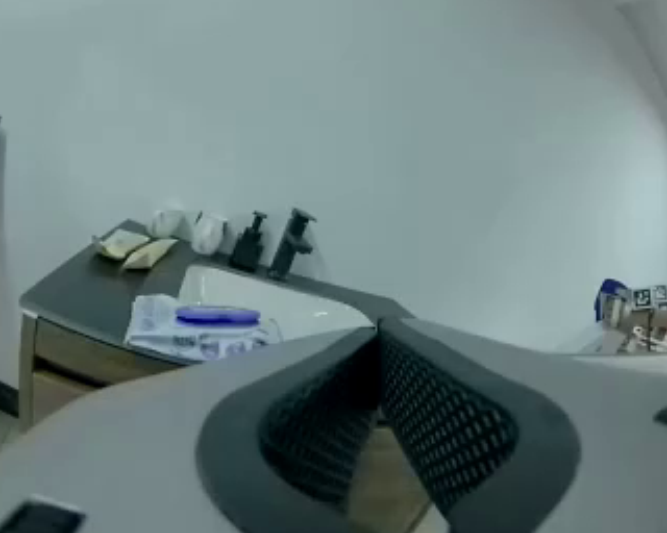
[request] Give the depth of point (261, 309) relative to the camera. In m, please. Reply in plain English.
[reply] Point (261, 309) lies at roughly 0.774 m from the camera.
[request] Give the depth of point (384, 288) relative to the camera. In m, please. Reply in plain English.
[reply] Point (384, 288) lies at roughly 0.997 m from the camera.
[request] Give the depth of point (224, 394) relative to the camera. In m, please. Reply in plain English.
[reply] Point (224, 394) lies at roughly 0.077 m from the camera.
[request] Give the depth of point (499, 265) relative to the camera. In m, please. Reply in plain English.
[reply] Point (499, 265) lies at roughly 1.133 m from the camera.
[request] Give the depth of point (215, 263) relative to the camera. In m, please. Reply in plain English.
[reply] Point (215, 263) lies at roughly 0.743 m from the camera.
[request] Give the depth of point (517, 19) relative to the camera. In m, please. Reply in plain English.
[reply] Point (517, 19) lies at roughly 0.835 m from the camera.
